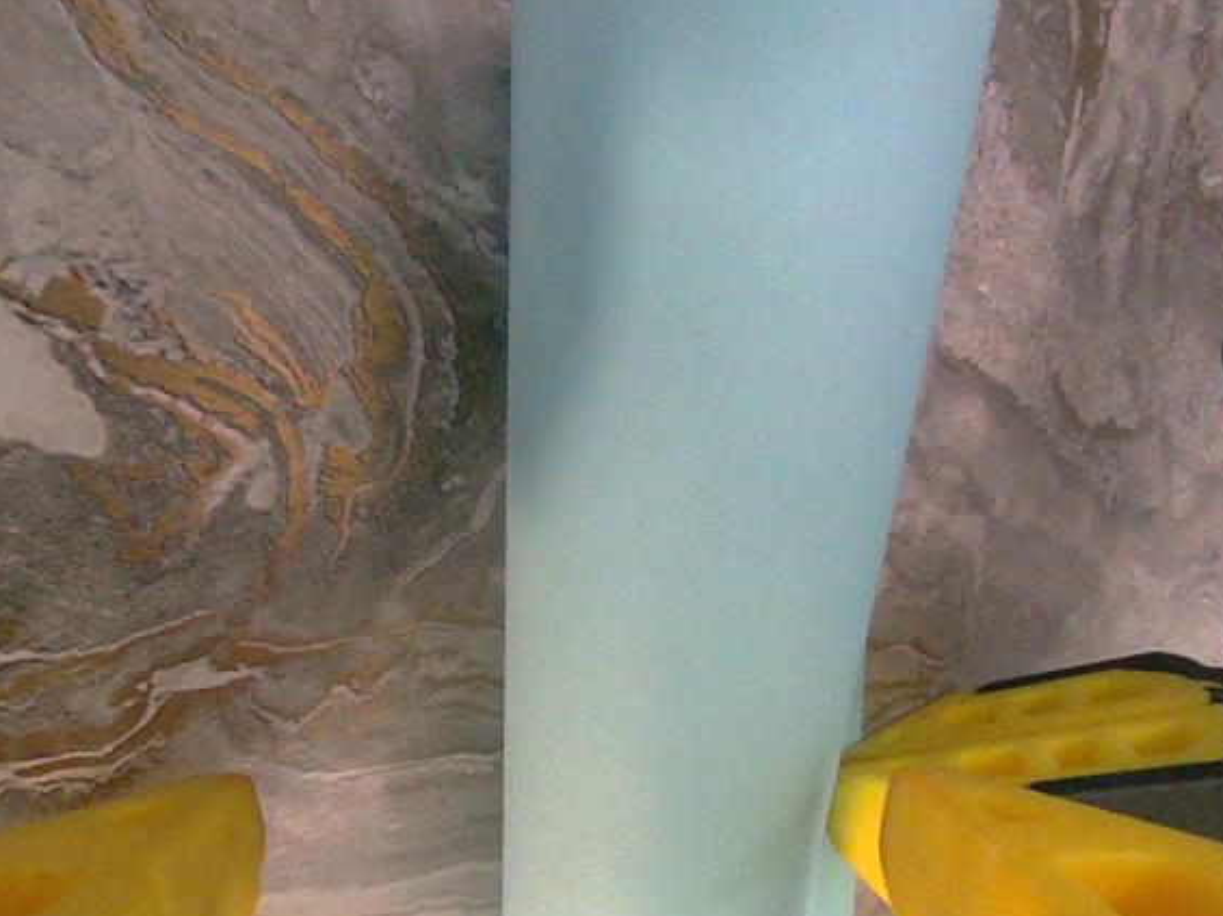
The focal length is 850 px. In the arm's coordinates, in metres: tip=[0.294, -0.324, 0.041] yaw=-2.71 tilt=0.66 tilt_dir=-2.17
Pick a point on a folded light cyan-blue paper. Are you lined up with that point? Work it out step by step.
Folded light cyan-blue paper: at (719, 520)
Where the gripper would land if it went straight down: (495, 765)
Error right in the image ≈ 0.015 m
Error up in the image ≈ 0.033 m
Image right, in the arm's axes = (cos(yaw), sin(yaw)) = (cos(-2.71), sin(-2.71)) = (-0.908, -0.418)
Image up, in the arm's axes = (-sin(yaw), cos(yaw)) = (0.418, -0.908)
Move = error right × image right + error up × image up = 0.015 × (-0.908, -0.418) + 0.033 × (0.418, -0.908) = (0.000, -0.036) m
New position = tip + move = (0.294, -0.324) + (0.000, -0.036) = (0.294, -0.360) m
Length of the move = √(0.000² + (-0.036)²) = 0.036 m
Lined up (within 0.02 m)? 0.036 ≥ 0.02, so no
